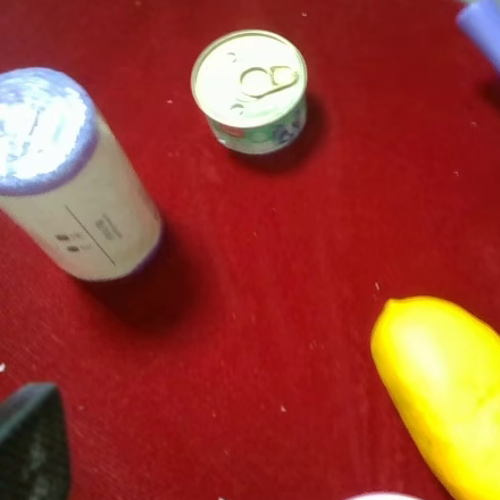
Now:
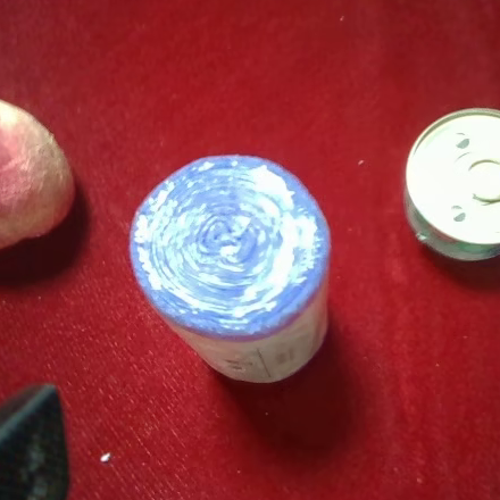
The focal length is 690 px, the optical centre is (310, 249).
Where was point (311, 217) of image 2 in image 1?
[76, 94]
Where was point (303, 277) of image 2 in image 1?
[76, 133]
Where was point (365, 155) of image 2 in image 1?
[172, 95]
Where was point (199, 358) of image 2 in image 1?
[61, 271]
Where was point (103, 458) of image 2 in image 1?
[0, 369]
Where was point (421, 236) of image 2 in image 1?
[222, 141]
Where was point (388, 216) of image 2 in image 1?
[198, 137]
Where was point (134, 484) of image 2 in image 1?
[27, 380]
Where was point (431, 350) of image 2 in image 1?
[248, 224]
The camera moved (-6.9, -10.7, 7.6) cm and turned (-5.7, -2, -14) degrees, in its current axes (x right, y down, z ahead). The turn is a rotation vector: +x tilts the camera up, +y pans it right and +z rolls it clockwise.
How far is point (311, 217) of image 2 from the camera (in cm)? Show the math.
Same point in image 1: (76, 94)
Lens distortion: small
Corrected for the turn = (76, 94) rotated by (5.7, 2, 14) degrees = (149, -28)
Parallax in y = -28 - 217 = -245 px
Pixels from centre = -28 - 249 = -277 px
Depth = (focal length * move down - pixels from centre * move ahead) / parallax = (690 * (-10.7) - (-277) * 7.6) / (-245) = (-7383 - (-2105.2)) / (-245) = -5277.8 / (-245) = 21.5 cm
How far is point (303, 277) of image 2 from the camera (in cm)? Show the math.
Same point in image 1: (76, 133)
Lens distortion: small
Corrected for the turn = (76, 133) rotated by (5.7, 2, 14) degrees = (140, 12)
Parallax in y = 12 - 277 = -265 px
Pixels from centre = 12 - 249 = -237 px
Depth = (focal length * move down - pixels from centre * move ahead) / parallax = (690 * (-10.7) - (-237) * 7.6) / (-265) = (-7383 - (-1801.2)) / (-265) = -5581.8 / (-265) = 21.1 cm
